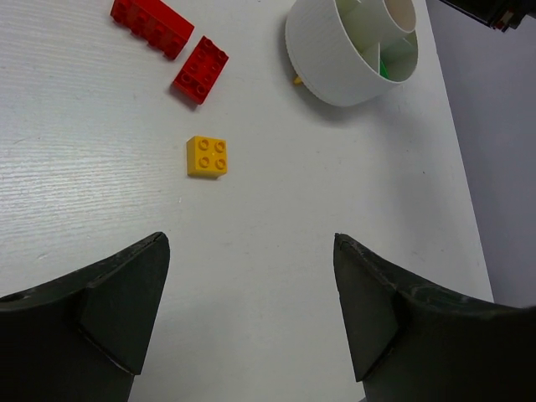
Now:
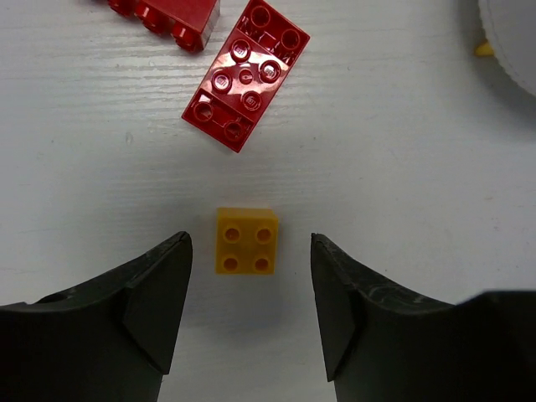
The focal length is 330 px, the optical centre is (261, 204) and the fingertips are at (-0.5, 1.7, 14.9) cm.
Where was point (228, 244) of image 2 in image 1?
[202, 150]
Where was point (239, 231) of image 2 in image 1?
[208, 141]
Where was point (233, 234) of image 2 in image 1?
[205, 143]
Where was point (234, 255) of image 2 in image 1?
[206, 156]
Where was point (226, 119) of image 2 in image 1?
[197, 84]
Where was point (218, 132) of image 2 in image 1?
[192, 90]
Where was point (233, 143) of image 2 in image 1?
[201, 96]
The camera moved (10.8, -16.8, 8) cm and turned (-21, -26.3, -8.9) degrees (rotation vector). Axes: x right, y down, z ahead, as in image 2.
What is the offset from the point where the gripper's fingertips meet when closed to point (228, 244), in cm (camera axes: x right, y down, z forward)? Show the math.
Same point in image 1: (202, 150)
Lens distortion: small
With the camera's turn undone = (202, 150) rotated by (21, 26.3, 8.9) degrees = (383, 8)
Shift in y = 8 - 244 = -236 px
Pixels from centre = 8 - 204 = -196 px
Depth = (focal length × move down - pixels from centre × move ahead) / shift = (330 × (-16.8) - (-196) × 8) / (-236) = (-5544 - (-1568)) / (-236) = -3976 / (-236) = 16.8 cm
Right of the camera = (x - centre x) × depth / focal length = (228 - 261) × 16.8 / 330 = -1.7 cm
Down from the camera = (y - centre y) × depth / focal length = (244 - 204) × 16.8 / 330 = 2.0 cm
From the fingertips = (right, down, depth) - fingertips = (-1.7, 2.0, 16.8) - (-0.5, 1.7, 14.9) = (-1.2, 0.3, 1.9) cm
Between the fingers? maybe
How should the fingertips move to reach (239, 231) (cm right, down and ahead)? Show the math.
Same point in image 1: (208, 141)
Lens distortion: small
With the camera's turn undone = (208, 141) rotated by (21, 26.3, 8.9) degrees = (393, -5)
Shift in y = -5 - 231 = -236 px
Pixels from centre = -5 - 204 = -209 px
Depth = (focal length × move down - pixels from centre × move ahead) / shift = (330 × (-16.8) - (-209) × 8) / (-236) = (-5544 - (-1672)) / (-236) = -3872 / (-236) = 16.4 cm
Right of the camera = (x - centre x) × depth / focal length = (239 - 261) × 16.4 / 330 = -1.1 cm
Down from the camera = (y - centre y) × depth / focal length = (231 - 204) × 16.4 / 330 = 1.3 cm
From the fingertips = (right, down, depth) - fingertips = (-1.1, 1.3, 16.4) - (-0.5, 1.7, 14.9) = (-0.6, -0.4, 1.5) cm
Between the fingers? maybe
